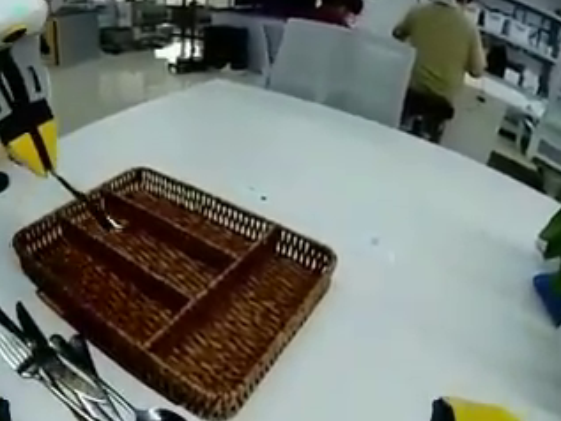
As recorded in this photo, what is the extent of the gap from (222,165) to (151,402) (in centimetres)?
49.7

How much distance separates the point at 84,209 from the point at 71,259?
89 mm

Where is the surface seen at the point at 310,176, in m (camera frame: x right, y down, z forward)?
(0.060, -0.068, 0.739)

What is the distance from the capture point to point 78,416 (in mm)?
279

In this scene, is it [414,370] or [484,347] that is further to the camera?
[484,347]

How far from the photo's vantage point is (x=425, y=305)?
1.599 ft

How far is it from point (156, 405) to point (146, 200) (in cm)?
34.6

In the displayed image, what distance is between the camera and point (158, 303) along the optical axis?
0.407 metres

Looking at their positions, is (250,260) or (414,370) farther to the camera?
(250,260)

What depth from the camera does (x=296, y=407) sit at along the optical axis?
13.27 inches

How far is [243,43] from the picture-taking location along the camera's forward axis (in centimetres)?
451.0

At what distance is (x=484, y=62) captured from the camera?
203.1cm

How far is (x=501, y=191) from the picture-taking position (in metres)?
0.864

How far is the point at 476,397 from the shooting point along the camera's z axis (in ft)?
1.205

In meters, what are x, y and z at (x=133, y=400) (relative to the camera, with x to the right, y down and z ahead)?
(-0.137, 0.184, 0.309)

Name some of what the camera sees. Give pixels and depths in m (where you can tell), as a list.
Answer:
- tray (234, 356): 0.373 m
- spoon (91, 202)
- round white table (407, 382): 0.378 m

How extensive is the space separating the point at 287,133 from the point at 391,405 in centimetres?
68.7

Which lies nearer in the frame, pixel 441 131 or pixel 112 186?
pixel 112 186
